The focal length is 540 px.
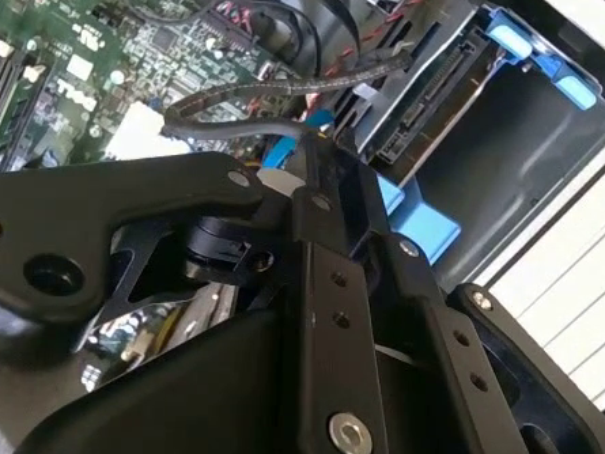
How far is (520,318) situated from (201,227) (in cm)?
38.2

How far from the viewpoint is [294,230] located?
0.365 feet

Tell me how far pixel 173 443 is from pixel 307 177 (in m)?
0.084

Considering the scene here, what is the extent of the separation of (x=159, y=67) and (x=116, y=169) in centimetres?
26.0

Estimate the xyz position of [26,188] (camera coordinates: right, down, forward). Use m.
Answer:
(-0.041, -0.006, 0.081)

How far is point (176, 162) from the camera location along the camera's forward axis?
0.107m

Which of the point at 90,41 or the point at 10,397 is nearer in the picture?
the point at 10,397

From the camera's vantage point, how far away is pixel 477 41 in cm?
19.1

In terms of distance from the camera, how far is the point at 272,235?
0.113m

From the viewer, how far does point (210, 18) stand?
0.314 metres

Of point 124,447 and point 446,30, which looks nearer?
point 124,447

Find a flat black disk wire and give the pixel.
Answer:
(252, 128)

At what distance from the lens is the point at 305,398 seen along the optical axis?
0.234 ft

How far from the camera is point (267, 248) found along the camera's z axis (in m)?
0.114

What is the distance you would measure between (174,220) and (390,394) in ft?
0.158

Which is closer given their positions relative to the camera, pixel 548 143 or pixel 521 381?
pixel 521 381

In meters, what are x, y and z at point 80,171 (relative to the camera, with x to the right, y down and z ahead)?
(-0.037, -0.009, 0.090)

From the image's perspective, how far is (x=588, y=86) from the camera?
189 mm
